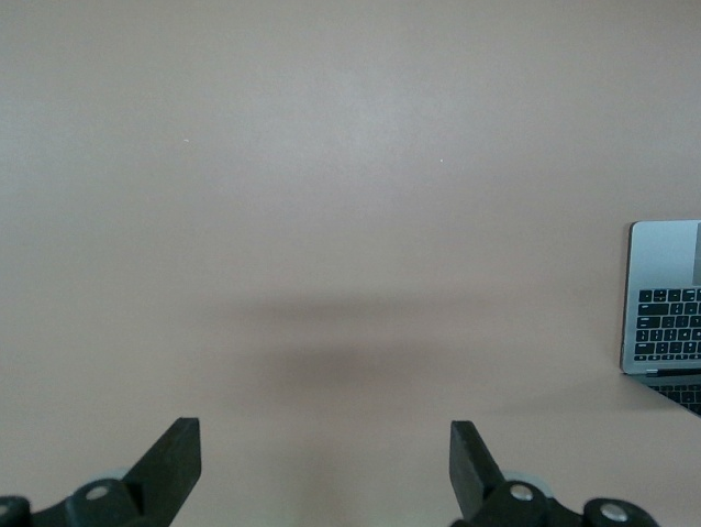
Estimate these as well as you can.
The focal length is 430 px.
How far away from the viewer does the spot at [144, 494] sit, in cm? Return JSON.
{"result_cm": 11.3}
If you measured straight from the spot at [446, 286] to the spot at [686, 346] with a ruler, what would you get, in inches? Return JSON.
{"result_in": 13.4}
